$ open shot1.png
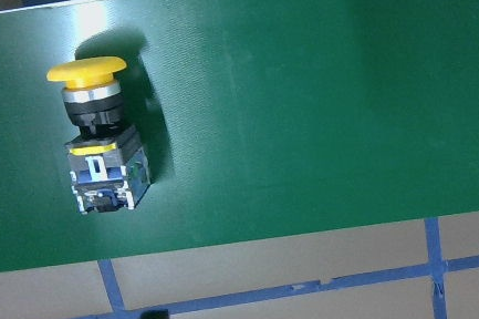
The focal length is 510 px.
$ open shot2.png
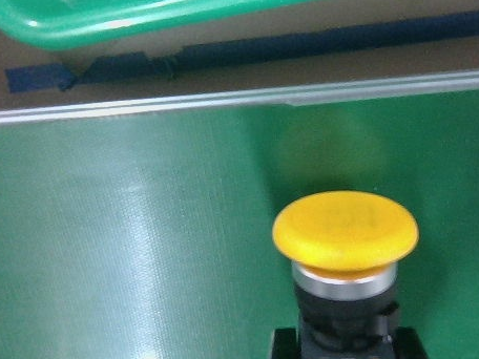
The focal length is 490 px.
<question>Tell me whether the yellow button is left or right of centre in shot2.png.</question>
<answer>right</answer>
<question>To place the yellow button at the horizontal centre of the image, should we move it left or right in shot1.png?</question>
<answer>right</answer>
